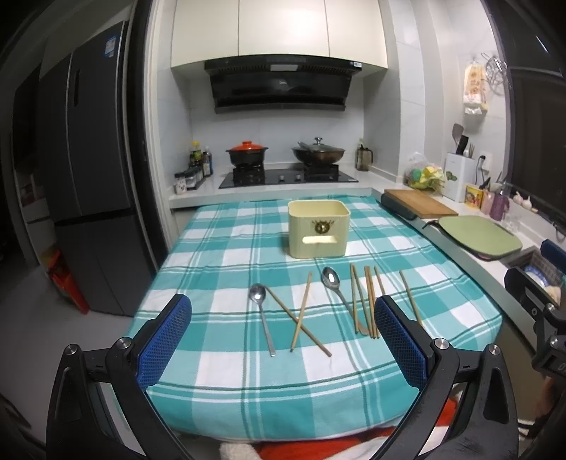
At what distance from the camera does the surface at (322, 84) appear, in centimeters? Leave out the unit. 112.5
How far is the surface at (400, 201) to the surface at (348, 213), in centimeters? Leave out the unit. 38.5
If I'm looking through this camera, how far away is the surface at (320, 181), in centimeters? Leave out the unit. 112.8
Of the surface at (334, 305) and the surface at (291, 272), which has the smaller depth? surface at (334, 305)
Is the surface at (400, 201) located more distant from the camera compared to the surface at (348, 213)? yes
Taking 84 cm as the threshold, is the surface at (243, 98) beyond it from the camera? yes
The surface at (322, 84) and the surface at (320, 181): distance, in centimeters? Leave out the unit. 67.0
